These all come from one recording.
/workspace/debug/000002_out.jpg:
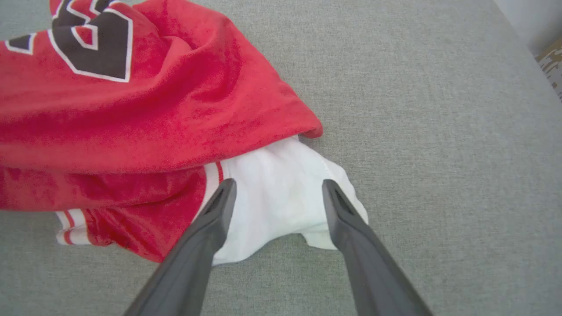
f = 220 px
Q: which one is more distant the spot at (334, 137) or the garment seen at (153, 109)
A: The spot at (334, 137), by depth.
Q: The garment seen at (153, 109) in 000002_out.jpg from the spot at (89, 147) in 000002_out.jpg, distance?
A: About 3.9 centimetres.
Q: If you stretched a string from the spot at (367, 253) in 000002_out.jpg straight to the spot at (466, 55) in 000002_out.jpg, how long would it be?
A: Estimated: 24.8 centimetres.
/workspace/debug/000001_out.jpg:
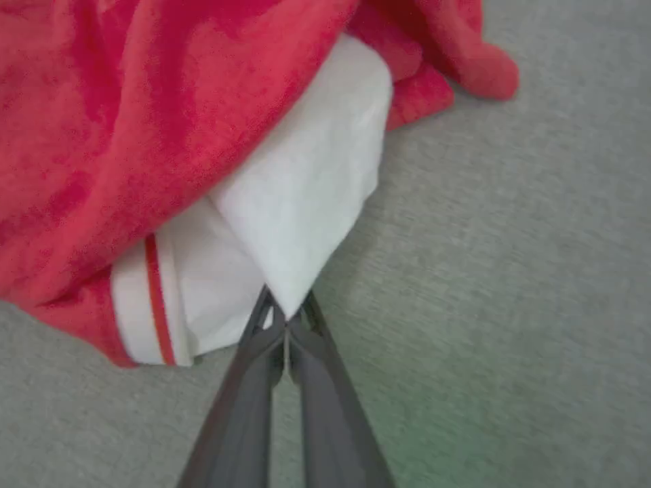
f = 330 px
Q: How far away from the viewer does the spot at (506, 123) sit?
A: Somewhere near 14.0 centimetres.
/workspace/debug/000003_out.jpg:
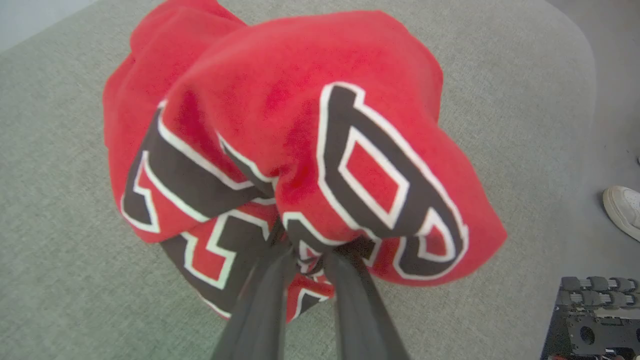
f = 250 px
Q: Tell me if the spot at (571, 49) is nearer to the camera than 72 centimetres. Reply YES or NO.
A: YES
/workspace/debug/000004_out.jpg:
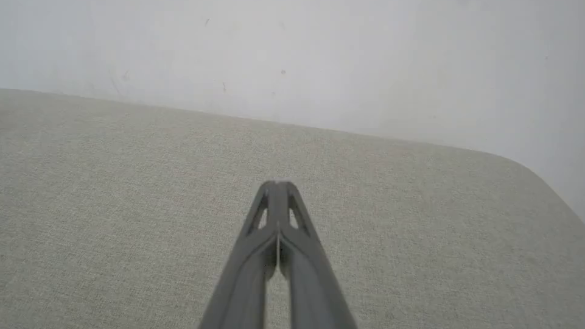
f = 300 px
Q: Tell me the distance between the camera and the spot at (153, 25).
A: I'd say 57.4 centimetres.
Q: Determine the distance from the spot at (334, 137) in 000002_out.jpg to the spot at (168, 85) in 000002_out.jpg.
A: It comes to 11.8 centimetres.
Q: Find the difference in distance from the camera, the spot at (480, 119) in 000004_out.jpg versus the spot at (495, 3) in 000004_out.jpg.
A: 12.2 centimetres behind.
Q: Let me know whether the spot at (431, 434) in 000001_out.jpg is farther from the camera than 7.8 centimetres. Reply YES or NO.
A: YES
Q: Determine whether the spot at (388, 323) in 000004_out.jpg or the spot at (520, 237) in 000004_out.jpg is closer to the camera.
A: The spot at (388, 323) in 000004_out.jpg is the nearer one.
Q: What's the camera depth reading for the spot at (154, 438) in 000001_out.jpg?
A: 10.8 centimetres.
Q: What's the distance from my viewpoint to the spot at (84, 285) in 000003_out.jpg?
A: It's 11.2 centimetres away.
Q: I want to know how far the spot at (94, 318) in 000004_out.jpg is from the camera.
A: Maybe 21.6 centimetres.
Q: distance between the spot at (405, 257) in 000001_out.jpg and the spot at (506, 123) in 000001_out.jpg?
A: ~7.1 centimetres
